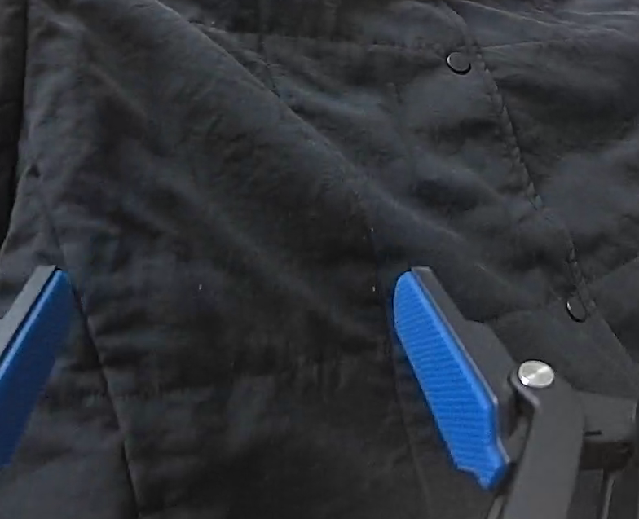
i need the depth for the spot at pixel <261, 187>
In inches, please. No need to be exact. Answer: 7 inches
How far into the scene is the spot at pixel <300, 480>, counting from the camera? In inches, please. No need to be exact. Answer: 7 inches
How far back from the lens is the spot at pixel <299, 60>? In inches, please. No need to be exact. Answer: 9 inches
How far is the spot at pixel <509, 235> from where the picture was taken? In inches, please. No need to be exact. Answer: 10 inches
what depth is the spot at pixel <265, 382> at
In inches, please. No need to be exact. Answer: 7 inches
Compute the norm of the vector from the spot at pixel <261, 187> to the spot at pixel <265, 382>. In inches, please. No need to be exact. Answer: 3 inches
